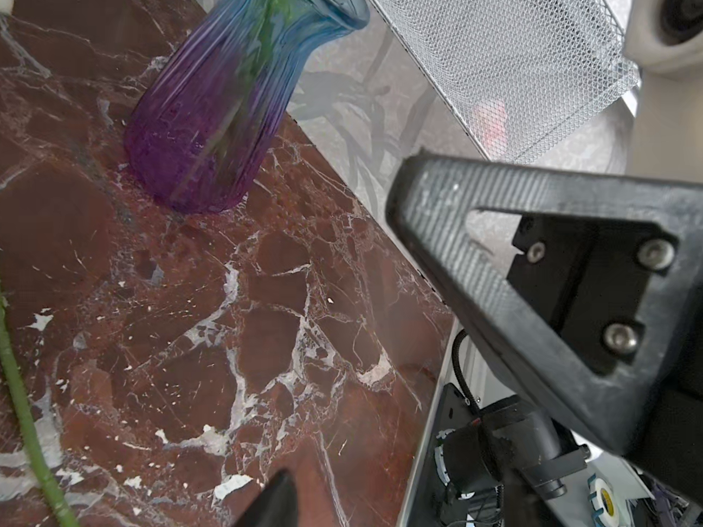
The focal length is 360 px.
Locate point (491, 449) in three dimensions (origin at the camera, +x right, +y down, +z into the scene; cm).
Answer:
(14.3, 17.6, 34.6)

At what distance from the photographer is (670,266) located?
0.08 metres

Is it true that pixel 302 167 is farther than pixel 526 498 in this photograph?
Yes

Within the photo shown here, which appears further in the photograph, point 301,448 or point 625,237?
point 301,448

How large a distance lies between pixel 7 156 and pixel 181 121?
4.53 inches

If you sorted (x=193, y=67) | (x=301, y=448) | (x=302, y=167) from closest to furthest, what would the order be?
(x=193, y=67), (x=301, y=448), (x=302, y=167)

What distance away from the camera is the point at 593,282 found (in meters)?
0.09

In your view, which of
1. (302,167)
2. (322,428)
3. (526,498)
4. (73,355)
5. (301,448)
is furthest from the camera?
(302,167)

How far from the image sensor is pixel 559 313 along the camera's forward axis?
0.318 feet

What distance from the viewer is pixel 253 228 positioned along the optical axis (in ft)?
1.35

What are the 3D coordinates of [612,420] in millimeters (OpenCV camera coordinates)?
(62, 35, 78)

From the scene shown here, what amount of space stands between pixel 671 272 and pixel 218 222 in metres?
0.37

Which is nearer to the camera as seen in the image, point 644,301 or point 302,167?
point 644,301

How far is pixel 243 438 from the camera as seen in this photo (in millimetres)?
291

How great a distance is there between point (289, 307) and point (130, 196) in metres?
0.16

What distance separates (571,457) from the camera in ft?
0.96

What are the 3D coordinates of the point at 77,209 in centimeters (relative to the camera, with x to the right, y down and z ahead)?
(-20.2, -3.7, 30.6)

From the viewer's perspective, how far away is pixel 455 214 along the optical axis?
0.248ft

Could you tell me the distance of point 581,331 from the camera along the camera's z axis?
0.09 m

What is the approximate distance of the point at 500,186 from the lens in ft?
0.25

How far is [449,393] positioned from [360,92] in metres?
0.45

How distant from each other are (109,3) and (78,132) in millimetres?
193
